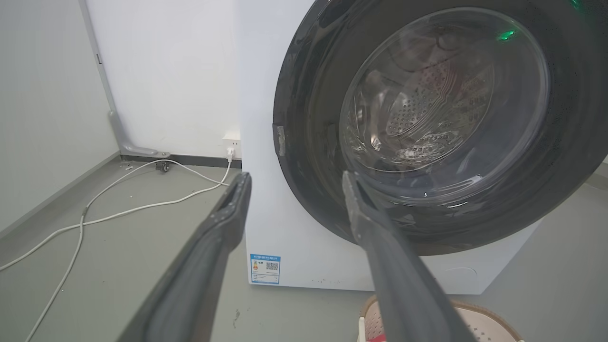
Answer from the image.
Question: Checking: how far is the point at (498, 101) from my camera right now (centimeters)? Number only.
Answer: 37.0

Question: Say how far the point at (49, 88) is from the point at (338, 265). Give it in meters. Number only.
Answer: 1.101

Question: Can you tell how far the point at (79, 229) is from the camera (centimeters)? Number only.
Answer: 79.2

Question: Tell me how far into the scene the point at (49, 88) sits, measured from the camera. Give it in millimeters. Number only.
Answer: 754

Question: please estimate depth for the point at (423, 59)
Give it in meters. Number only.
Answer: 0.347

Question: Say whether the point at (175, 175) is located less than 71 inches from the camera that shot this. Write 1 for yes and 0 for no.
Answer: 1

